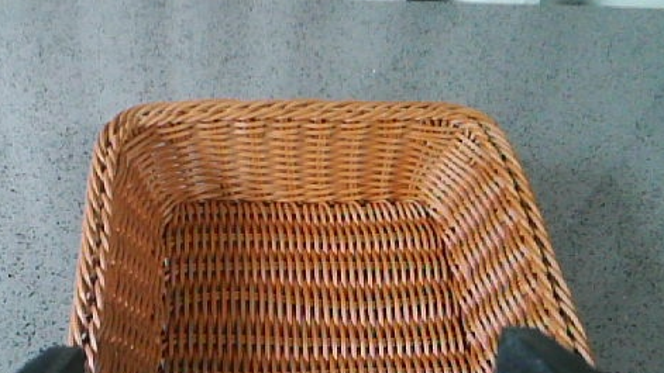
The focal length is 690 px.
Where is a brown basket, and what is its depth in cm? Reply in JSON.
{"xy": [305, 270], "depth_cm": 40.9}
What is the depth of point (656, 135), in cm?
54.2
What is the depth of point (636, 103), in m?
0.564
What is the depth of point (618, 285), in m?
0.446
